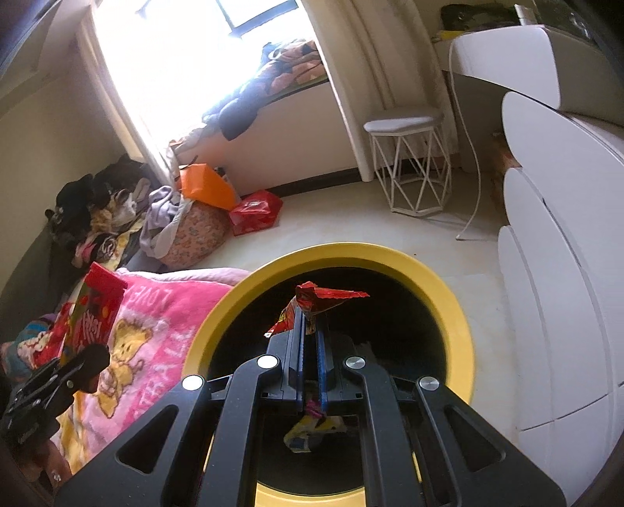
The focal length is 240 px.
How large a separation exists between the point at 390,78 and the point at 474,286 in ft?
3.19

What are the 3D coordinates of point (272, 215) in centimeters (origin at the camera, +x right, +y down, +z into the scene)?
(-24.6, -25.8, 149.0)

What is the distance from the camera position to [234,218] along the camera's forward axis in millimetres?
1513

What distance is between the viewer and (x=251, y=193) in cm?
171.2

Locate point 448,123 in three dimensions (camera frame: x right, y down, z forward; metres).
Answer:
(0.692, -0.661, 0.917)

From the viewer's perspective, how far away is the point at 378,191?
50.10 inches

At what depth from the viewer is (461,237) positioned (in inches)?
32.50

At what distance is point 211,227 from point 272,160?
1.984 feet

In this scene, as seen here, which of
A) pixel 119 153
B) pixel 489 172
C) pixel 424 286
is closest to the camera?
pixel 424 286

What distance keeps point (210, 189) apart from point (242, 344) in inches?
55.11

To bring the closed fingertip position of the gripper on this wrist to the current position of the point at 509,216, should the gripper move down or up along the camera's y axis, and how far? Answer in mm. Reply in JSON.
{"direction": "up", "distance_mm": 145}

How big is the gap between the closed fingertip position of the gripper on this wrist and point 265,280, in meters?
0.16

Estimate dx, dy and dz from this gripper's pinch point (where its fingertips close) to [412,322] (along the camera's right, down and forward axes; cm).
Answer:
(9.8, 2.9, 8.2)

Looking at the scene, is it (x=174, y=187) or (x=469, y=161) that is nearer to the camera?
(x=469, y=161)

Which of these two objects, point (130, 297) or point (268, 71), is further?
point (268, 71)

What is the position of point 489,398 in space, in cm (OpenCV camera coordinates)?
(47.9, 38.4, 41.7)

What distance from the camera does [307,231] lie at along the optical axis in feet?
4.21

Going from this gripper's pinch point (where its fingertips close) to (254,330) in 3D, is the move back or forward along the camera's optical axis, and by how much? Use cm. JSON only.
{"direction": "forward", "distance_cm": 14.8}

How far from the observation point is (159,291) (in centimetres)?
40.1

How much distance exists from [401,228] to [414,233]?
7.2 centimetres

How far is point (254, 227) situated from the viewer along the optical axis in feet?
4.92

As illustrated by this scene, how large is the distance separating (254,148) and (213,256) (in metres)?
0.76

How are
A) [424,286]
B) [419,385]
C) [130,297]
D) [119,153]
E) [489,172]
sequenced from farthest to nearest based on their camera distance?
[119,153] → [489,172] → [130,297] → [424,286] → [419,385]

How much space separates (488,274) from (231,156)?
163.0cm

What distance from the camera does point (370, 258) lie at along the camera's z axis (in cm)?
23.8

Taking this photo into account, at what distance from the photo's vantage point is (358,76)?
84.6cm

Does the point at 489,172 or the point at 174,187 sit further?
the point at 174,187
